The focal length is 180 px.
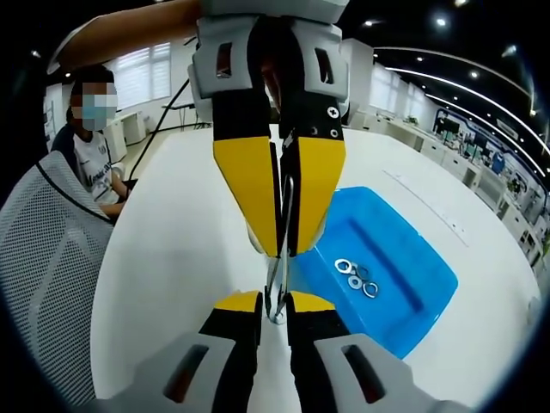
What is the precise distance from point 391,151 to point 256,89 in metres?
0.72

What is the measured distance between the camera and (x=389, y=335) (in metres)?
0.11

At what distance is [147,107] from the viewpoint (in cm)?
294.5

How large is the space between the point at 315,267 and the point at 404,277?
0.383 feet

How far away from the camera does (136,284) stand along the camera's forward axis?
0.13 meters

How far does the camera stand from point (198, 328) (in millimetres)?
115

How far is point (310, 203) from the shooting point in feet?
0.22

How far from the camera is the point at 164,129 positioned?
344.8 centimetres

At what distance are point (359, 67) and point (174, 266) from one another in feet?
15.70

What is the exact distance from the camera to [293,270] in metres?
0.17

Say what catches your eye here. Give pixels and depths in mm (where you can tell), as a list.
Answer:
- container (404, 284): 152 mm
- washers (357, 275): 163 mm
- person (94, 163)

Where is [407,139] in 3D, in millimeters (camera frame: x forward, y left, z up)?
(2567, -2439, 1324)

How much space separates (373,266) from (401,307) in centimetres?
5.9

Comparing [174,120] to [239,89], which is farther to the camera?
[174,120]

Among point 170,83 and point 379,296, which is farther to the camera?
point 170,83

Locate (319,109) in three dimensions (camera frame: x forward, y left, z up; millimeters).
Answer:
(65, -17, 41)

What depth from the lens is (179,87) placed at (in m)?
2.98

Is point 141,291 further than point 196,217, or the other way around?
point 196,217
